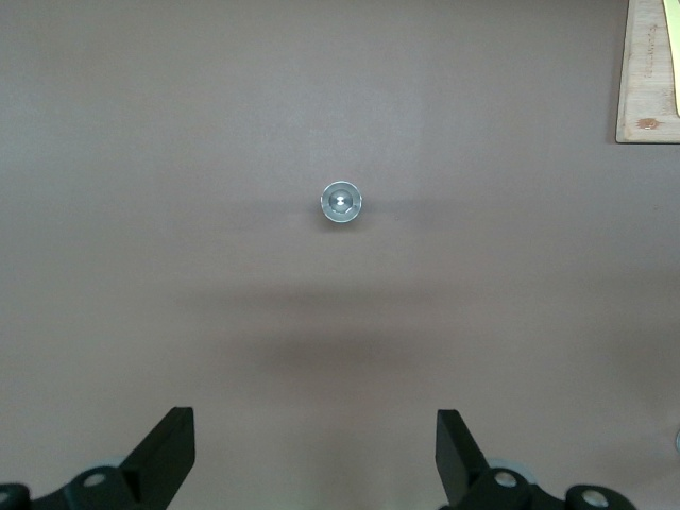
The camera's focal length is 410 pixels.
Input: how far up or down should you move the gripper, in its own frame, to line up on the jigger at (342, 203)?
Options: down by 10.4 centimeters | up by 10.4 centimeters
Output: up by 10.4 centimeters
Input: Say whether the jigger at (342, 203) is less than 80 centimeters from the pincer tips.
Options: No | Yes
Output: Yes
